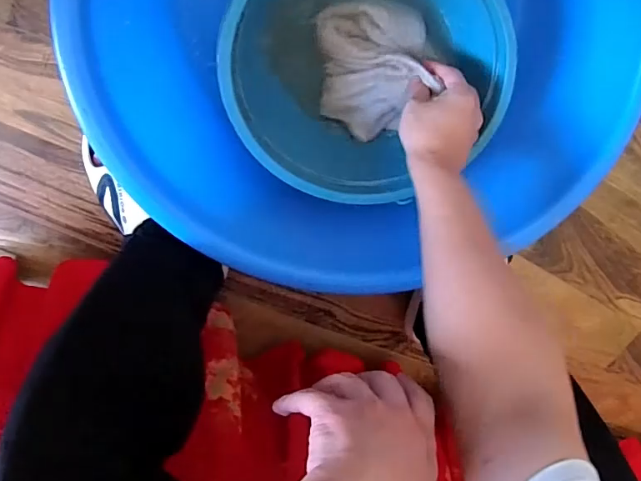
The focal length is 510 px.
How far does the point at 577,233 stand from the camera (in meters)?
0.771

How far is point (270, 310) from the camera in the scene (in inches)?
29.92

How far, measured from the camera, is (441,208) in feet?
1.370

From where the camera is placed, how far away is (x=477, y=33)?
1.602 ft

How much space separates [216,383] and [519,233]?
16.21 inches

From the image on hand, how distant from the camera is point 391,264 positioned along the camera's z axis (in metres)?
0.550

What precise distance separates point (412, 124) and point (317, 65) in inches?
5.90

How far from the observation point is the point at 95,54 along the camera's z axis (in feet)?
1.247

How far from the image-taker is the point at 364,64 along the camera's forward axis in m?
0.540

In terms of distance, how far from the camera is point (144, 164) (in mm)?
449

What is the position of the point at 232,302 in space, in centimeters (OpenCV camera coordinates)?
(-13.3, 9.4, 75.8)

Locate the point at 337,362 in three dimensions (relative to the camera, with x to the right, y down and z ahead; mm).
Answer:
(26, 183, 750)

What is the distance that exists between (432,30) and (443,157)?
0.195m

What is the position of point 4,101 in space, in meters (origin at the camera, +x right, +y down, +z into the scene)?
(-0.397, -0.183, 0.542)

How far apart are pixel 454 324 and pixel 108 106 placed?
13.09 inches

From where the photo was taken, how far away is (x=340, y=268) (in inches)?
20.87
